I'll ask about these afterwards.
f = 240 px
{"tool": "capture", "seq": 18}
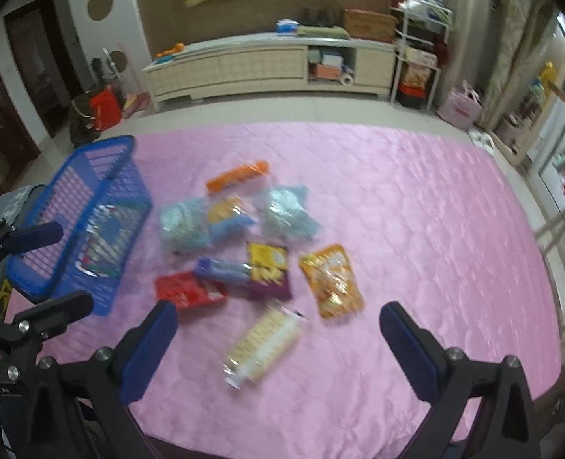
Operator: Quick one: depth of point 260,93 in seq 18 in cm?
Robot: ~150.3 centimeters
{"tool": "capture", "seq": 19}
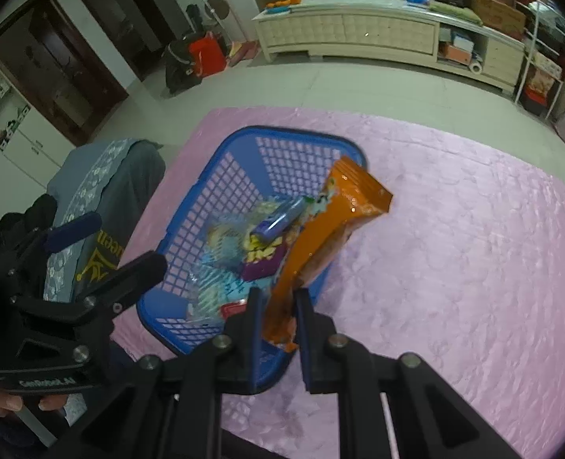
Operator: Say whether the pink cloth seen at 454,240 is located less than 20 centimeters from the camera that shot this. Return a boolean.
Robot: False
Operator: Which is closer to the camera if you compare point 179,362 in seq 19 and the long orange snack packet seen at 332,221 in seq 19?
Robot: Point 179,362 in seq 19
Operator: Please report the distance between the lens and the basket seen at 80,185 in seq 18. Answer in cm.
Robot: ~32.5 centimeters
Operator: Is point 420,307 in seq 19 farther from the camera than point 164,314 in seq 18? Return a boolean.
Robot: True
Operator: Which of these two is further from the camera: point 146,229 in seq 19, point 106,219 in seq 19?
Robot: Point 106,219 in seq 19
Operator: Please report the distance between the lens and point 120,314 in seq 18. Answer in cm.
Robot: ~26.5 centimeters
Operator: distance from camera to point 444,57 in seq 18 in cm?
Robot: ~99.7 centimeters
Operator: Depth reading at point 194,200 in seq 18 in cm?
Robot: ~34.5 centimeters
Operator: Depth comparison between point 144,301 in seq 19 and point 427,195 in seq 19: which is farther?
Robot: Point 427,195 in seq 19
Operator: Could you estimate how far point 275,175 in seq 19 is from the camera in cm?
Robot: ~34.0 centimeters
